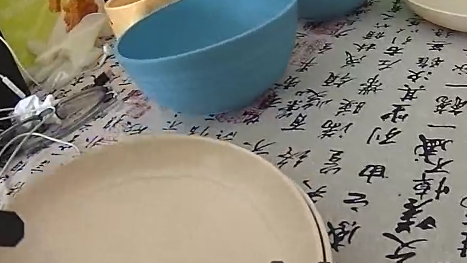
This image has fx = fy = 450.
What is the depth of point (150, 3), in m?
0.39
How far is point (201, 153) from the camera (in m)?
0.21
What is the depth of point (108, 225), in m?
0.21
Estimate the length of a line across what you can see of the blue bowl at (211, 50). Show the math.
Physical size ~ 12.0 cm
Opposite edges: (129, 76), (296, 28)
Apparent size = sqrt((296 - 129)**2 + (76 - 28)**2) = 174 px
